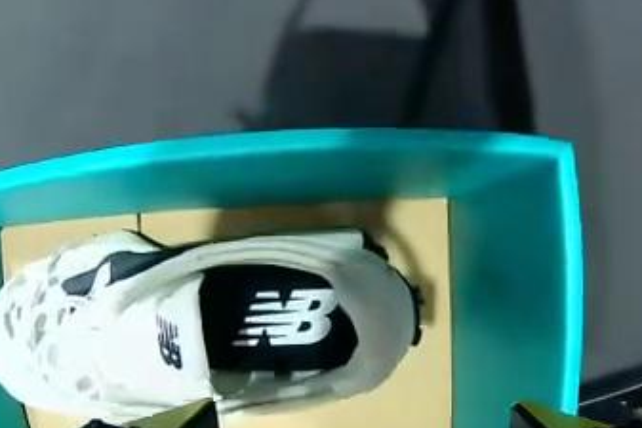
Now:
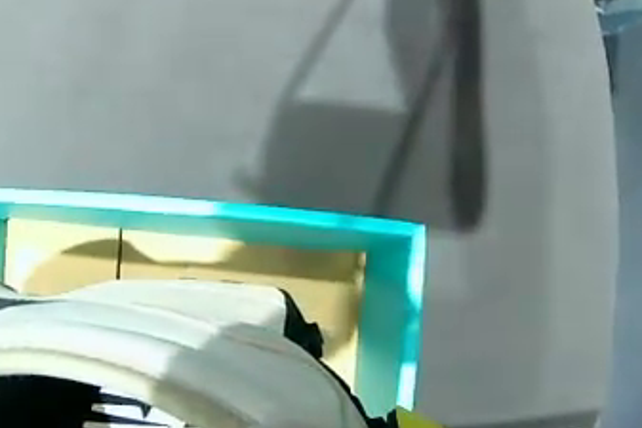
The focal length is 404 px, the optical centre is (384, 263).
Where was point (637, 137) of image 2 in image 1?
out of view
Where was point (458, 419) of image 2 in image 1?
hidden
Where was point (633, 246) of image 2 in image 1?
out of view
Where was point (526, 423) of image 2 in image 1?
[626, 372]
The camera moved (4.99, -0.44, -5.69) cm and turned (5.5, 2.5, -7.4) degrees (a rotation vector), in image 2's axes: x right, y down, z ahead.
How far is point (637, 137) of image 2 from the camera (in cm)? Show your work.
In image 1: out of view, so can't triangulate
Depth by eye ~ 140.8 cm
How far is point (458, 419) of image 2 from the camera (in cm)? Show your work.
In image 1: hidden, so can't triangulate
Depth by eye ~ 35.4 cm
